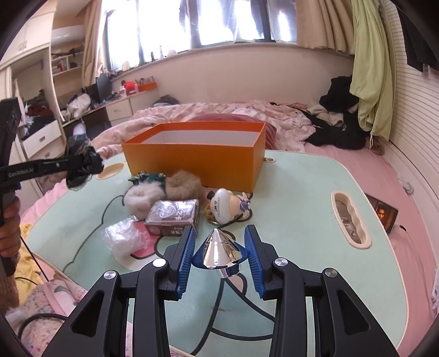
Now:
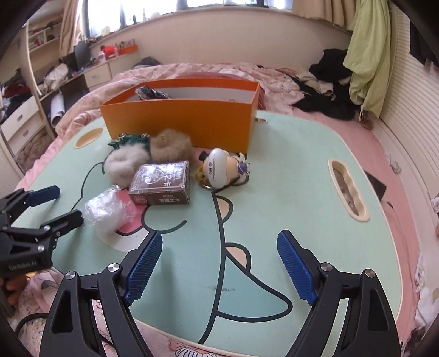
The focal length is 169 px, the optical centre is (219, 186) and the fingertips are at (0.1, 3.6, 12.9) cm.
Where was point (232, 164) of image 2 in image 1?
[235, 203]
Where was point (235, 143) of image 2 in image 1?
[240, 182]
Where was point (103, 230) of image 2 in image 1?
[120, 252]
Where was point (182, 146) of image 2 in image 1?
[193, 186]
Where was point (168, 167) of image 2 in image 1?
[180, 204]
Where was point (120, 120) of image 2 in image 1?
[139, 159]
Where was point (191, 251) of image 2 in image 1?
[195, 276]
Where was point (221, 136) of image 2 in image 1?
[228, 177]
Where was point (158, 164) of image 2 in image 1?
[171, 201]
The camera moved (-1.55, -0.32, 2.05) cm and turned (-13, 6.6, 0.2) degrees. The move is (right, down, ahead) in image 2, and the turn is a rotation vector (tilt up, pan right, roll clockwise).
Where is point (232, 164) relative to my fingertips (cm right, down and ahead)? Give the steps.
Same point in image 1: (235, 203)
Lens distortion: small
With the camera's turn undone = (235, 203) rotated by (13, -6.6, -0.2) degrees = (215, 164)
Parallax in x = 215 - 232 = -17 px
Pixels from centre = 215 - 219 = -4 px
Depth = (focal length * move right - pixels from centre * move ahead) / parallax = (169 * (-1.55) - (-4) * 2.05) / (-17) = (-261.95 - (-8.2)) / (-17) = -253.75 / (-17) = 14.9 cm
Right of the camera = (x - centre x) * depth / focal length = (232 - 219) * 14.9 / 169 = 1.1 cm
Down from the camera = (y - centre y) * depth / focal length = (164 - 186) * 14.9 / 169 = -1.9 cm
Offset = (right, down, depth) - fingertips = (1.1, -1.9, 14.9) - (0.1, 3.6, 12.9) = (1.0, -5.5, 2.0) cm
Between the fingers? no
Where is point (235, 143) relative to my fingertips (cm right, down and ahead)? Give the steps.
Same point in image 1: (240, 182)
Lens distortion: small
With the camera's turn undone = (240, 182) rotated by (13, -6.6, -0.2) degrees = (221, 143)
Parallax in x = 221 - 235 = -14 px
Pixels from centre = 221 - 219 = 2 px
Depth = (focal length * move right - pixels from centre * move ahead) / parallax = (169 * (-1.55) - 2 * 2.05) / (-14) = (-261.95 - 4.1) / (-14) = -266.05 / (-14) = 19.0 cm
Right of the camera: about 1.8 cm
Down from the camera: about -5.0 cm
Offset = (right, down, depth) - fingertips = (1.8, -5.0, 19.0) - (0.1, 3.6, 12.9) = (1.7, -8.6, 6.1) cm
Between the fingers? no
